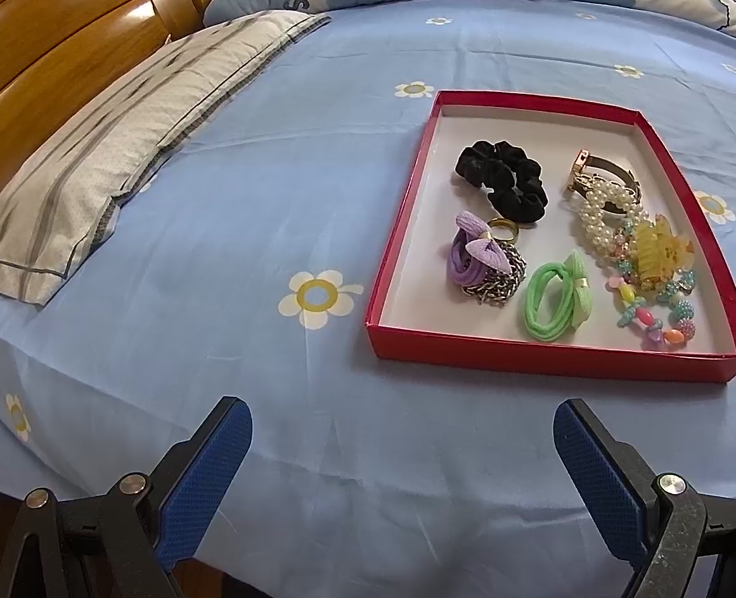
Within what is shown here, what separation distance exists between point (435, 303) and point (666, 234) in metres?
0.150

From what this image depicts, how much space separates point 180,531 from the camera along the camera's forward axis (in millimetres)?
68

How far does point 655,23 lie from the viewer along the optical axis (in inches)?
20.63

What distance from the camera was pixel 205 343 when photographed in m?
0.230

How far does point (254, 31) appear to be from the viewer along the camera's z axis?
56.7cm

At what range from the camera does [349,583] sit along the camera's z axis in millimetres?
142

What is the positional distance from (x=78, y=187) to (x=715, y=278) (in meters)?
0.574

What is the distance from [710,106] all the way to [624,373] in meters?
0.474

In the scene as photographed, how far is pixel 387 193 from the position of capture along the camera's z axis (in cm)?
29.3

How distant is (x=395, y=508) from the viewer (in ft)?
0.513

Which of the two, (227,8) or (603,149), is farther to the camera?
(227,8)

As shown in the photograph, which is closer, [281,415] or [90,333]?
[281,415]

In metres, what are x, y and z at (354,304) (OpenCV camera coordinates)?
(-0.008, 0.003, 0.229)

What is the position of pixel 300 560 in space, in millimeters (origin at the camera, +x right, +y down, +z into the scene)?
(-34, 121, 152)

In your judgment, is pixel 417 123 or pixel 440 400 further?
pixel 417 123

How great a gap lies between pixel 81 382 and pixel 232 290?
14.0cm

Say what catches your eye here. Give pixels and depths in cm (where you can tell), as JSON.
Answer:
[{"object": "watch", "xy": [602, 175]}, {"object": "wooden headboard", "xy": [28, 30]}, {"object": "purple bow tie", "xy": [478, 258]}, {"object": "black scrunchie", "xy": [504, 179], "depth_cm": 24.5}, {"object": "green hair tie", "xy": [555, 299]}, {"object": "red tray", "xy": [402, 252], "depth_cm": 24.3}]

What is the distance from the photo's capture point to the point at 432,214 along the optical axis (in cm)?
26.9
